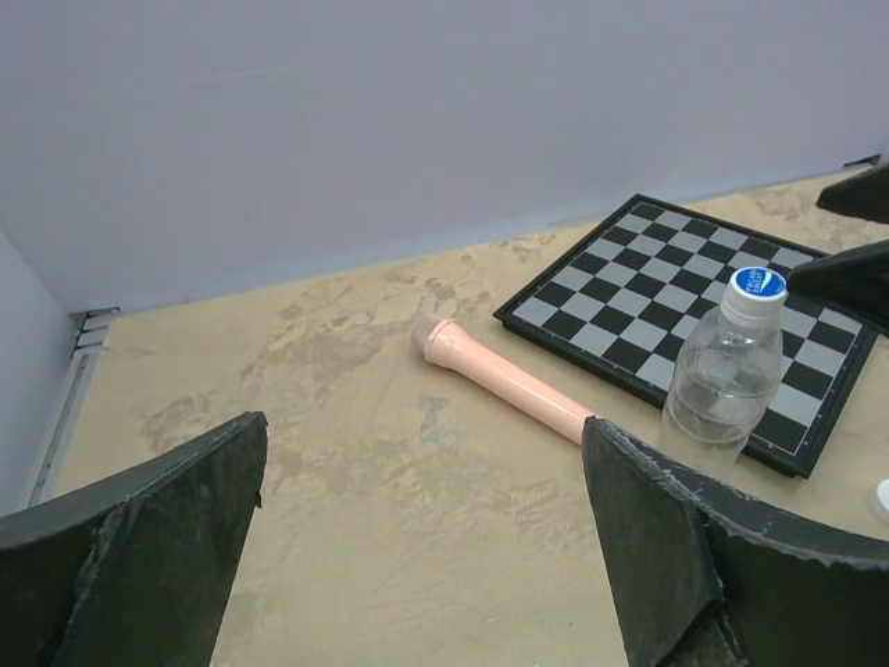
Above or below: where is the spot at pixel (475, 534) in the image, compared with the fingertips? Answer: below
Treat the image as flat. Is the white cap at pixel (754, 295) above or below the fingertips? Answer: above
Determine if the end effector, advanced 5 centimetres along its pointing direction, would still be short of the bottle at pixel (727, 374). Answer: yes
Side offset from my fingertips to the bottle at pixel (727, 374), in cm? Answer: right: 17.4
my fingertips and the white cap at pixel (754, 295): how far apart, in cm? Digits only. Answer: 22.9
